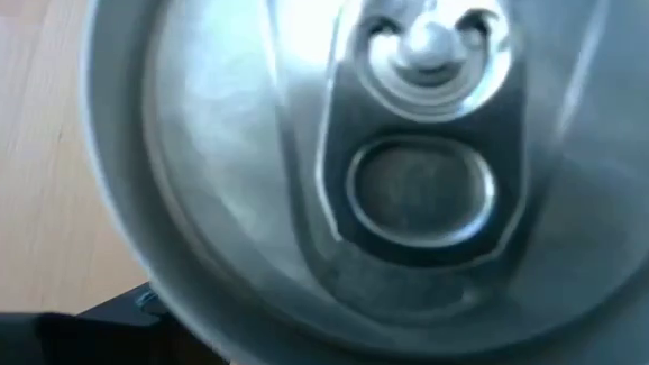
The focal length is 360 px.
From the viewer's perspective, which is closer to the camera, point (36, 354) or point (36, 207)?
point (36, 354)

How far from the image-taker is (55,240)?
0.125m

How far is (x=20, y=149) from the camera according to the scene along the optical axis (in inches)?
5.09

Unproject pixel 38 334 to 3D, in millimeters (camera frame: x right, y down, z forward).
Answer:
(-28, 15, 35)

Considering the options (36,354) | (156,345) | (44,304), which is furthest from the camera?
(44,304)

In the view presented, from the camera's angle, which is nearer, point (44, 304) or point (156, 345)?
point (156, 345)

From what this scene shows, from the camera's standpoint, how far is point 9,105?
131 mm

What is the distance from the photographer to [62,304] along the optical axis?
123 millimetres

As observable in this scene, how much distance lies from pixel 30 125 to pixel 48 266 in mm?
53

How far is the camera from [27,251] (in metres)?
0.125

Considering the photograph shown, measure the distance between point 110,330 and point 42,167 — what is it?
0.114 meters

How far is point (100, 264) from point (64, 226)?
0.063 ft

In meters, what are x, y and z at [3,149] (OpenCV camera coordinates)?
(-0.118, -0.012, 0.129)

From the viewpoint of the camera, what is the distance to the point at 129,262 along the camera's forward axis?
0.409 ft

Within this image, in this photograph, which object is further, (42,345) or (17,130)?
(17,130)

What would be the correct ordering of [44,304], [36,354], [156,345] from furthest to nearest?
[44,304], [156,345], [36,354]

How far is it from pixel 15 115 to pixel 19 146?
0.040ft

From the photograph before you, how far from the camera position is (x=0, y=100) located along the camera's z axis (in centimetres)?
13.2

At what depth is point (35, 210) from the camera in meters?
0.127

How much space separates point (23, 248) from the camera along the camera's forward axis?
12.5cm

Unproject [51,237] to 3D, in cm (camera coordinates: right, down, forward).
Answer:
(-9.8, 2.0, 12.5)

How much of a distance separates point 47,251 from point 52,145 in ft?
0.126
